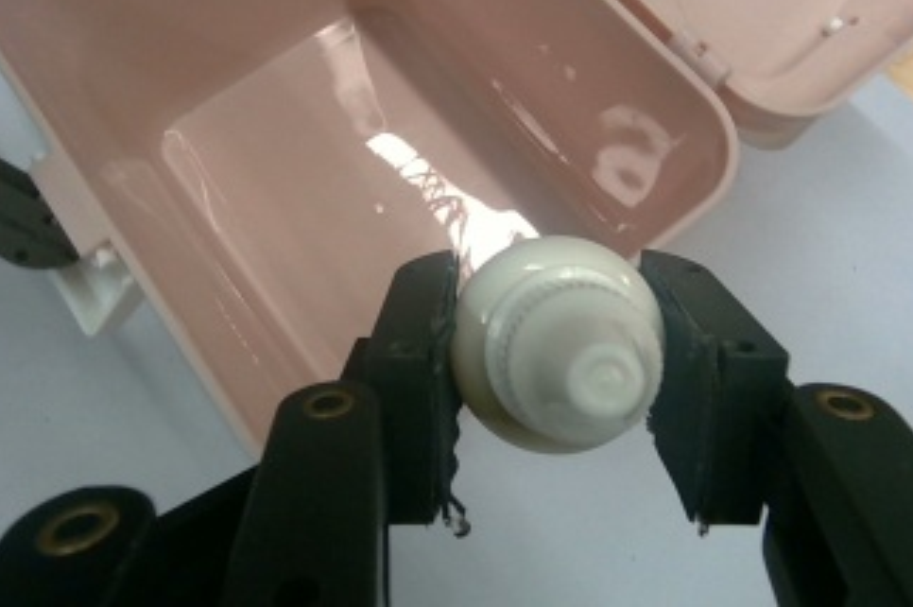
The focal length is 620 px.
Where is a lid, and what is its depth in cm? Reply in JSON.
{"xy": [786, 7], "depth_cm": 23.5}
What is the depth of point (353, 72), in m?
0.320
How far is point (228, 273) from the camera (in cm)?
28.7
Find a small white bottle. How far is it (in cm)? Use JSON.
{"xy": [557, 344], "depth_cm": 7.9}
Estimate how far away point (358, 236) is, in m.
0.296
